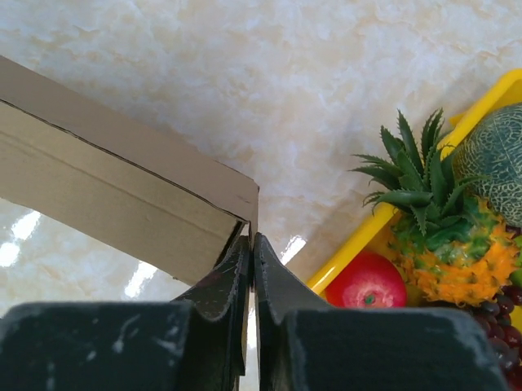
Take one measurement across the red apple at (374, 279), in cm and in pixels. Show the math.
Physical span ≈ 6.4 cm
Edges: (333, 279), (402, 279)
Apparent span = 402 − 333 = 69 px
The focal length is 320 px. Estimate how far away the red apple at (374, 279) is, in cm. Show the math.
Distance from the camera = focal length × physical span ÷ apparent span = 320 × 6.4 ÷ 69 = 29.7 cm
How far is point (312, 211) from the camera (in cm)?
35.8
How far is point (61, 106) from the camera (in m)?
0.164
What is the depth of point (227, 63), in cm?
35.2
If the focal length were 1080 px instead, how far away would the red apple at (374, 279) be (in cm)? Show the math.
Distance from the camera = focal length × physical span ÷ apparent span = 1080 × 6.4 ÷ 69 = 100.2 cm
